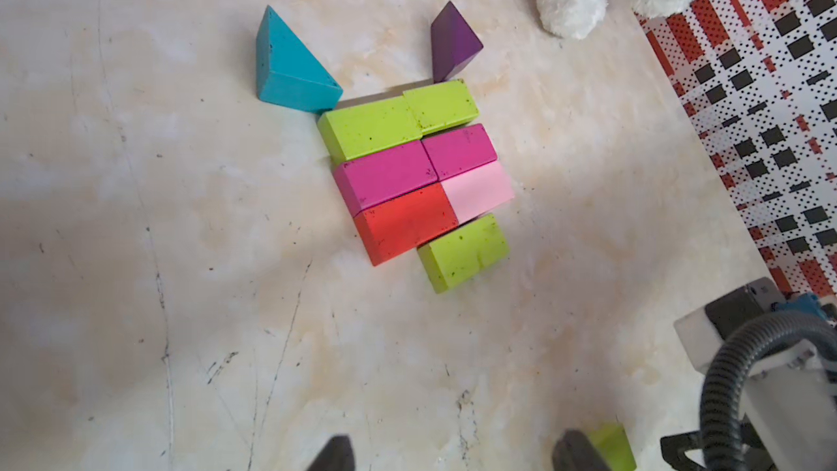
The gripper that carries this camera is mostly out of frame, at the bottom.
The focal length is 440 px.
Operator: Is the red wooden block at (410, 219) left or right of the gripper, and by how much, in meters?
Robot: 0.027m left.
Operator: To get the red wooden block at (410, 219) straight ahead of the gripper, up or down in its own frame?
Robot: Down.
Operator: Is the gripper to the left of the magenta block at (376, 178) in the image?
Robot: Nope.
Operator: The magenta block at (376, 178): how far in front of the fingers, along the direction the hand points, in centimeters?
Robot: Around 17.9cm.
